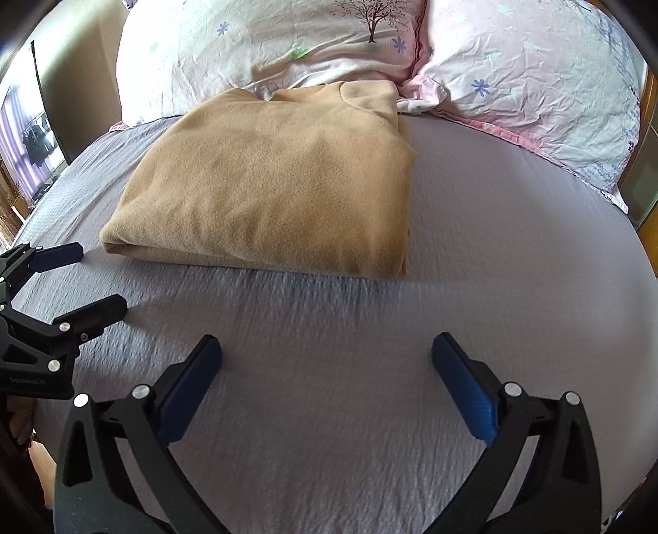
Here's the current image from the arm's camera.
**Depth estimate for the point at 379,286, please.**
13.1 centimeters

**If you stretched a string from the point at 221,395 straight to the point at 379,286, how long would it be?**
9.6 centimeters

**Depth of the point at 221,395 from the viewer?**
9.8 centimeters

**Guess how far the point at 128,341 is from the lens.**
11.0 centimeters

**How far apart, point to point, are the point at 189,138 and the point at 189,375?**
15.1 centimeters

